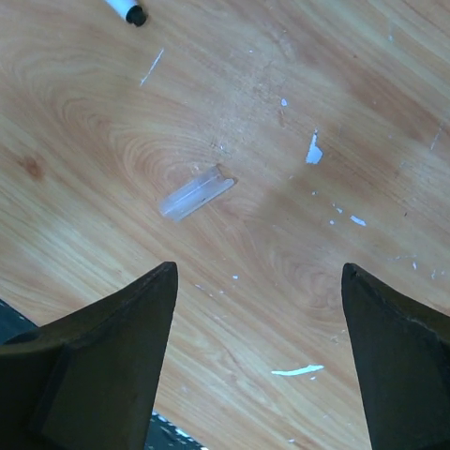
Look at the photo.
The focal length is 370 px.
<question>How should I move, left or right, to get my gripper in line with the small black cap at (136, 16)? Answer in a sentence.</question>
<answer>That's left.</answer>
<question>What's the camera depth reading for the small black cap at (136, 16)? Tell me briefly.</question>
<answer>17.3 cm from the camera.</answer>
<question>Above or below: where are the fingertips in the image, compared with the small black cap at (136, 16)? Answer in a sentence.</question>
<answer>In the image, the fingertips are below the small black cap at (136, 16).</answer>
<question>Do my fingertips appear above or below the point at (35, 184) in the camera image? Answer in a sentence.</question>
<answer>The fingertips appear below the point at (35, 184) in the camera image.</answer>
